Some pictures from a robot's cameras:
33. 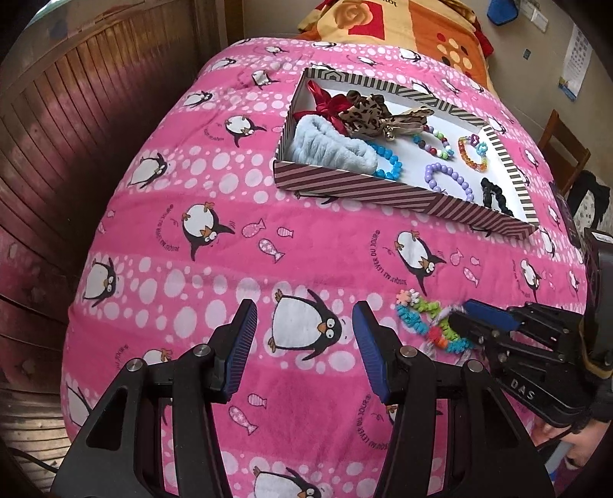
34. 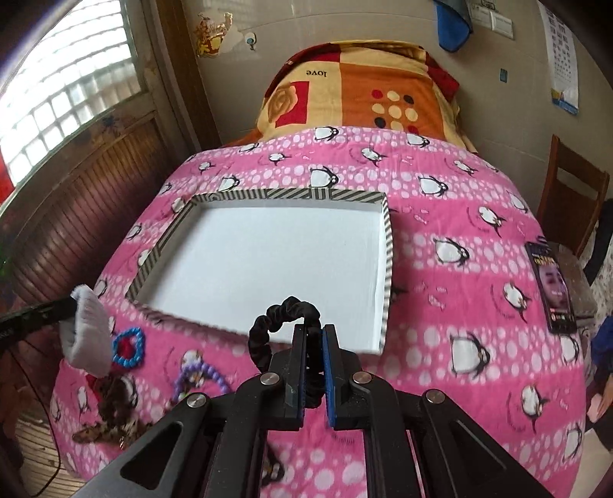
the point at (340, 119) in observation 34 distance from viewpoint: 45 centimetres.
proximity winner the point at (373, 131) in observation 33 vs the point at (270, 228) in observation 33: The point at (270, 228) in observation 33.
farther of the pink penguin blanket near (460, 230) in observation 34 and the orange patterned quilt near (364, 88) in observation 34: The orange patterned quilt.
